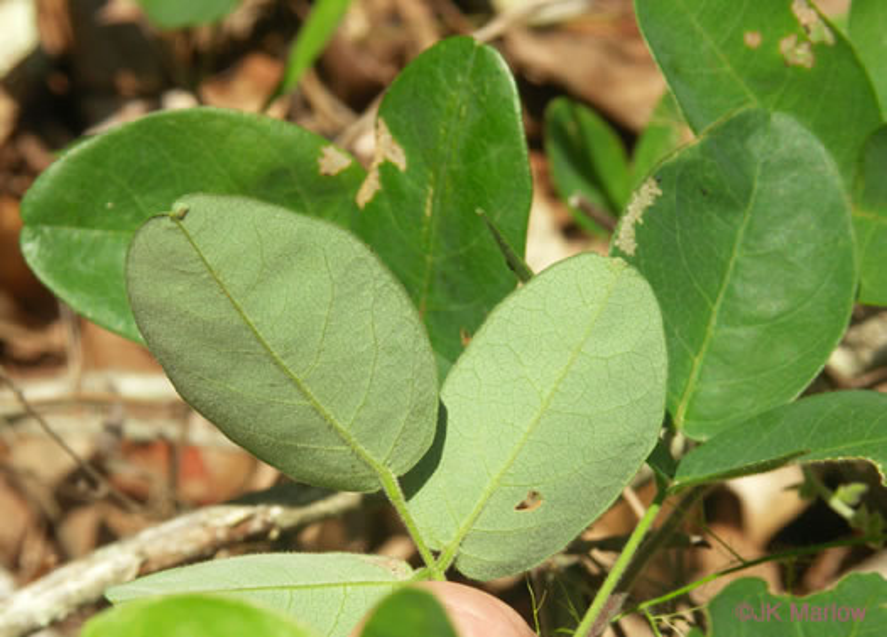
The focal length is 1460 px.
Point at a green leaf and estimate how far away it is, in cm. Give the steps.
Location: (154, 179)
Edge pixels: (22, 244), (326, 142)
Span in the image = sqrt((326 - 22)**2 + (244 - 142)**2) = 321 px
Real span ~ 5.0 cm
Distance from the camera = focal length * real span / span in the image = 1460 * 5.0 / 321 = 22.7 cm
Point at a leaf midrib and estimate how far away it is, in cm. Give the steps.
Location: (526, 433)
Edge pixels: (445, 565), (620, 271)
Span in the image = sqrt((620 - 445)**2 + (565 - 271)**2) = 342 px
Real span ~ 4.4 cm
Distance from the camera = focal length * real span / span in the image = 1460 * 4.4 / 342 = 18.8 cm
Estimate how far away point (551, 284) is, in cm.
18.5
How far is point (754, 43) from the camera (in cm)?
22.4
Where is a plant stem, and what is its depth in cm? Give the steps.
Location: (747, 565)
Edge pixels: (625, 612), (882, 538)
Span in the image = sqrt((882 - 625)**2 + (612 - 538)**2) = 267 px
Real span ~ 4.0 cm
Distance from the camera = focal length * real span / span in the image = 1460 * 4.0 / 267 = 21.9 cm
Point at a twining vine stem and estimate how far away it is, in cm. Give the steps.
Location: (634, 561)
Edge pixels: (580, 636), (693, 487)
Span in the image = sqrt((693 - 580)**2 + (636 - 487)**2) = 187 px
Real span ~ 2.6 cm
Distance from the camera = focal length * real span / span in the image = 1460 * 2.6 / 187 = 20.3 cm
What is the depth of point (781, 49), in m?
0.22
